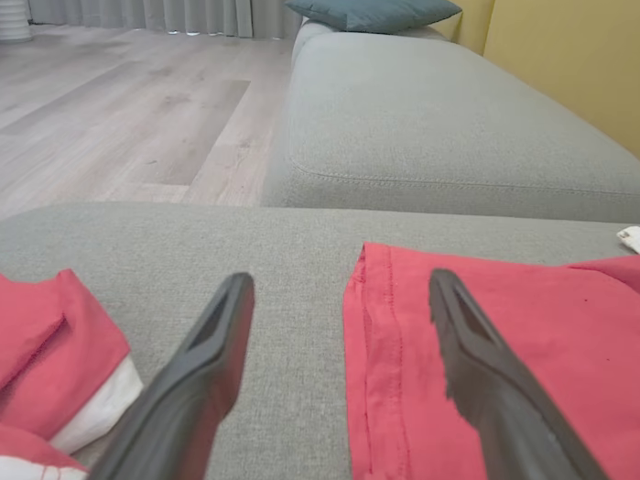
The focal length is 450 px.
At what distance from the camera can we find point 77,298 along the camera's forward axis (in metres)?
0.220

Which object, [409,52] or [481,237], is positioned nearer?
[481,237]

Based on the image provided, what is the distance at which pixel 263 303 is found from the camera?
27.3cm

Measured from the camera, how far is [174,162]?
1376 millimetres

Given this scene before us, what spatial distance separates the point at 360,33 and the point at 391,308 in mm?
1364

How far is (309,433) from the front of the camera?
198mm

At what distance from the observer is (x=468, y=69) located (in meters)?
1.028

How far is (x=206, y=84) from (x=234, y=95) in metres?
0.232

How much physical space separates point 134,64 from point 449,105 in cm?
224.2

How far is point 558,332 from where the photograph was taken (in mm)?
236

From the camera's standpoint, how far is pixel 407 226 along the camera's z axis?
376 mm

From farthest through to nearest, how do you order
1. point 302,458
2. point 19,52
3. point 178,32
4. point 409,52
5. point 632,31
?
1. point 178,32
2. point 19,52
3. point 409,52
4. point 632,31
5. point 302,458

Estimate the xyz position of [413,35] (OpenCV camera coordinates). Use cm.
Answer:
(32.7, -71.6, 155.2)

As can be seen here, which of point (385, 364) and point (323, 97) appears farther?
point (323, 97)

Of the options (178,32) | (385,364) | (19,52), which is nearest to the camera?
(385,364)

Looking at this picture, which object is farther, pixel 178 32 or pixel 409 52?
pixel 178 32

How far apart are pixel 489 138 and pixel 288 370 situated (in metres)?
0.507

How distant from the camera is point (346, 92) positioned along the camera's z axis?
769 millimetres

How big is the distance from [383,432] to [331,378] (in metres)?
0.042

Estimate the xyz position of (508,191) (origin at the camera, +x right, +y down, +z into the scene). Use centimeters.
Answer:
(23.8, -6.1, 55.5)

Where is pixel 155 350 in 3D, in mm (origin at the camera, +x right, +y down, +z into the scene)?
(-88, 59, 240)

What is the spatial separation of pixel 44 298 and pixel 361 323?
0.165m

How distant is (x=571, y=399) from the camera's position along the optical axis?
0.202 m
